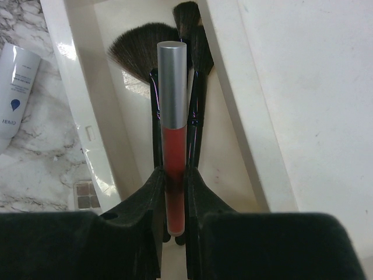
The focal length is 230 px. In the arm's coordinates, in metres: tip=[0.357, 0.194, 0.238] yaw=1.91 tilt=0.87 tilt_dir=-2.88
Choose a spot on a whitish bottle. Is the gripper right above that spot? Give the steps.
Whitish bottle: at (15, 76)
Going straight down, the gripper lands at: (179, 171)
Gap right in the picture ≈ -0.218 m
Gap up in the picture ≈ 0.113 m
Picture right, in the arm's axes = (cos(yaw), sin(yaw)) = (cos(1.91), sin(1.91)) = (-0.333, 0.943)
Picture up, in the arm's axes = (-sin(yaw), cos(yaw)) = (-0.943, -0.333)
Move = gap right × picture right + gap up × picture up = -0.218 × (-0.333, 0.943) + 0.113 × (-0.943, -0.333) = (-0.034, -0.243) m
Goal = tip + move = (0.357, 0.194) + (-0.034, -0.243) = (0.323, -0.049) m
Length of the move = √((-0.034)² + (-0.243)²) = 0.245 m
Lined up (within 0.02 m)? 0.245 ≥ 0.02, so no
